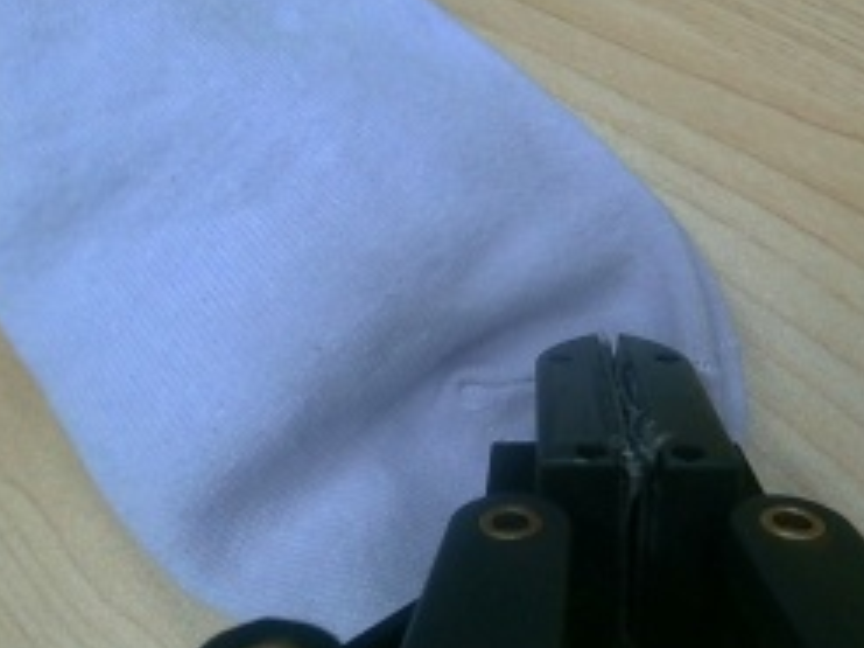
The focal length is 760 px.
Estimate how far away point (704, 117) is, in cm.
13.8
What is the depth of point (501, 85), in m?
0.125
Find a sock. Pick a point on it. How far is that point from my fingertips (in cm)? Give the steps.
Where the fingertips would meet: at (590, 415), depth ≈ 11.2 cm
Sock: at (288, 222), depth ≈ 10.8 cm
Ahead = object depth - fingertip depth = 10.8 - 11.2 = -0.4 cm
Right of the fingertips ≈ -4.3 cm
Down from the fingertips ≈ -2.8 cm
Total distance = √(ahead² + right² + down²) = √((-0.4)² + (-4.3)² + (-2.8)²) = 5.1 cm
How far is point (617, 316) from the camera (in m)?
0.107
